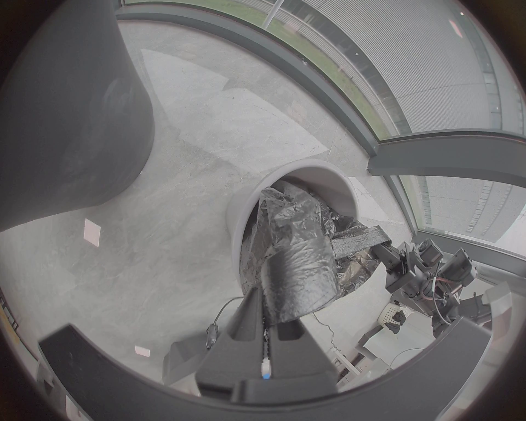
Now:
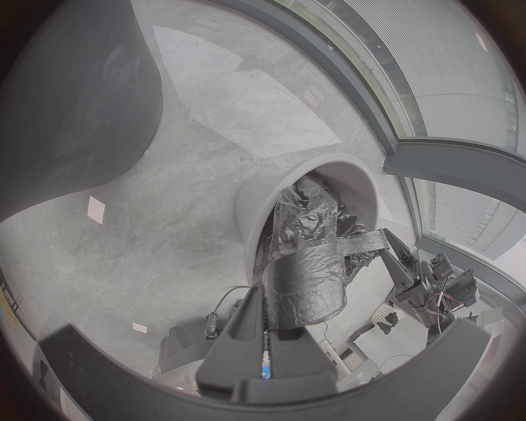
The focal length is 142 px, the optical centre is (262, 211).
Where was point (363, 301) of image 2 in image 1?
[367, 303]
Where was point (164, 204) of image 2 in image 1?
[160, 220]
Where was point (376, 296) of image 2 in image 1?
[380, 297]
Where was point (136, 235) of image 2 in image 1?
[134, 251]
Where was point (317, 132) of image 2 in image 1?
[298, 144]
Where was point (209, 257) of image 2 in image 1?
[206, 269]
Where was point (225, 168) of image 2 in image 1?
[215, 184]
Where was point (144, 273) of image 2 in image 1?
[143, 289]
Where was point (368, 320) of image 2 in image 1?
[375, 322]
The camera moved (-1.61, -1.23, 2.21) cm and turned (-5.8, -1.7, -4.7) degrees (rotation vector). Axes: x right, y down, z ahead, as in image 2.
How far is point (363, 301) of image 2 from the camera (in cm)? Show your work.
Same point in image 1: (367, 303)
Lens distortion: too large to triangulate
Estimated depth ~ 92.8 cm
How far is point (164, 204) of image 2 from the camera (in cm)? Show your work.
Same point in image 1: (160, 220)
Lens distortion: too large to triangulate
Estimated depth ~ 29.3 cm
